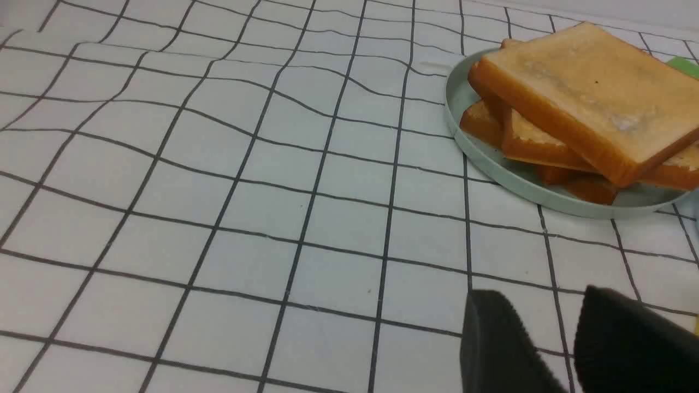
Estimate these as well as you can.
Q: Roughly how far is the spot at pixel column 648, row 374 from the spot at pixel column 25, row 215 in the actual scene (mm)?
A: 280 mm
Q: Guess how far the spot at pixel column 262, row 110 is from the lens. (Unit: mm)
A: 340 mm
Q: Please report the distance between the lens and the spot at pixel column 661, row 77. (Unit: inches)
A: 12.6 in
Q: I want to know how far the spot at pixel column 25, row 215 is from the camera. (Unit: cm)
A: 25.7 cm
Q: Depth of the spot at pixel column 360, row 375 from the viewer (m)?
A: 0.223 m
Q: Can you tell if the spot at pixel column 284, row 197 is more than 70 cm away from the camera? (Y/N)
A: N
